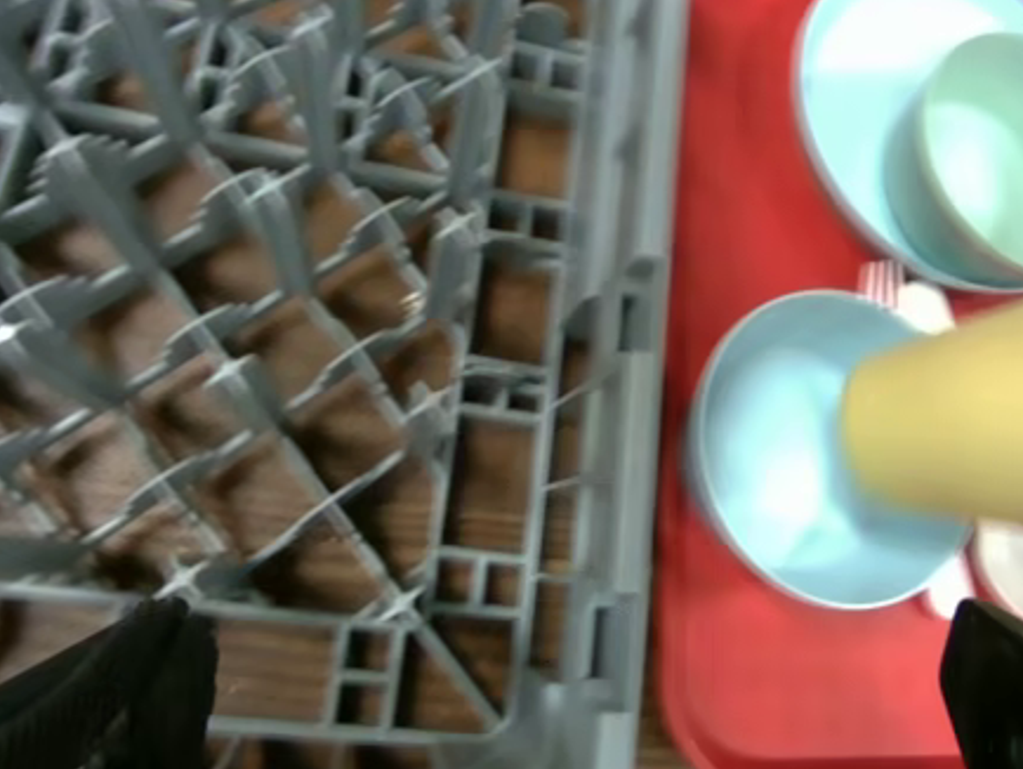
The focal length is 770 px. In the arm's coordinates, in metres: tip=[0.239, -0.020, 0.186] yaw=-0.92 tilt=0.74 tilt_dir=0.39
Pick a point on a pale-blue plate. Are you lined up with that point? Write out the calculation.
Pale-blue plate: at (859, 48)
Where the gripper would land if lowered vertically: (452, 592)
Offset right in the picture ≈ 0.191 m
Offset up in the picture ≈ 0.268 m
Picture right, in the arm's axes = (cos(yaw), sin(yaw)) = (cos(-0.92), sin(-0.92)) = (0.606, -0.796)
Picture up, in the arm's axes = (-sin(yaw), cos(yaw)) = (0.796, 0.606)
Move = offset right × picture right + offset up × picture up = 0.191 × (0.606, -0.796) + 0.268 × (0.796, 0.606) = (0.329, 0.010) m
Goal = tip + move = (0.239, -0.020) + (0.329, 0.010) = (0.568, -0.010) m
Length of the move = √(0.329² + 0.010²) = 0.329 m
Lined up (within 0.02 m)? 0.329 ≥ 0.02, so no
